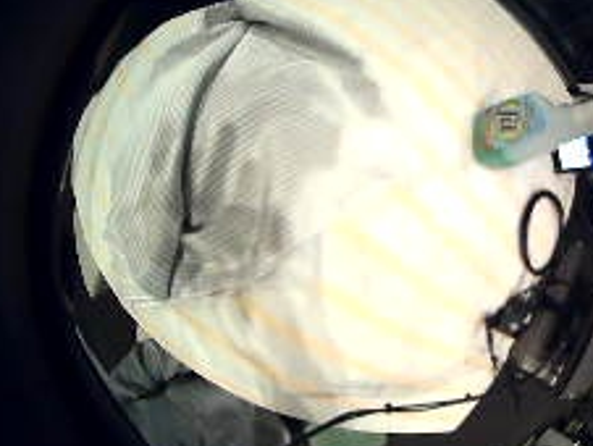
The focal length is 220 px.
The picture puts point [373, 179] at a depth of 20 centimetres.
The distance from the camera to point [397, 261] is 21 centimetres.
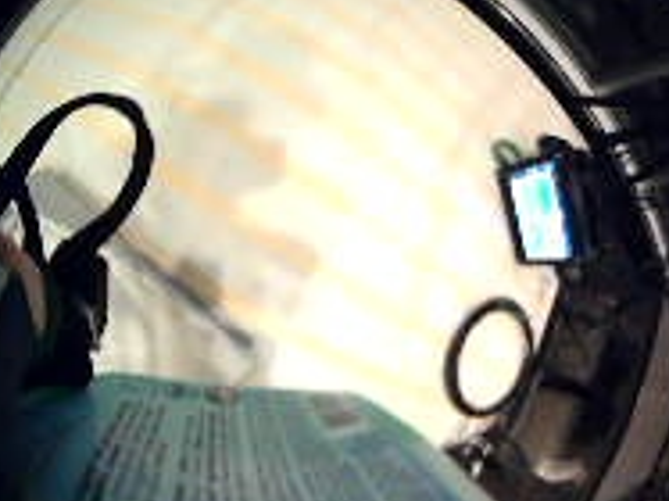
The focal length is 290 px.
The picture puts point [427, 427] at a depth of 28 centimetres.
The distance from the camera to point [416, 234] is 28 centimetres.
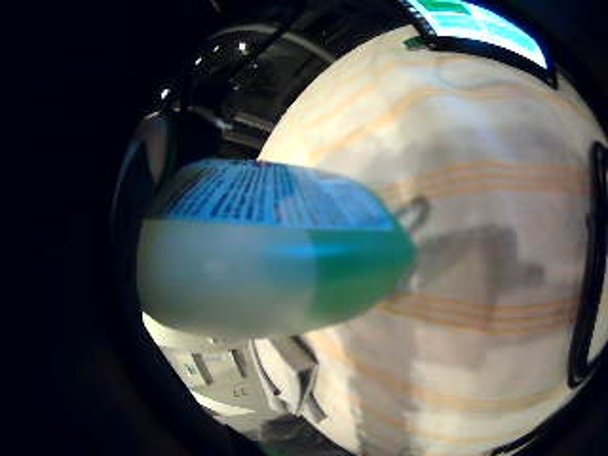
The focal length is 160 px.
The picture puts point [475, 234] at a depth of 7 centimetres.
The distance from the camera to point [369, 94] is 12 centimetres.
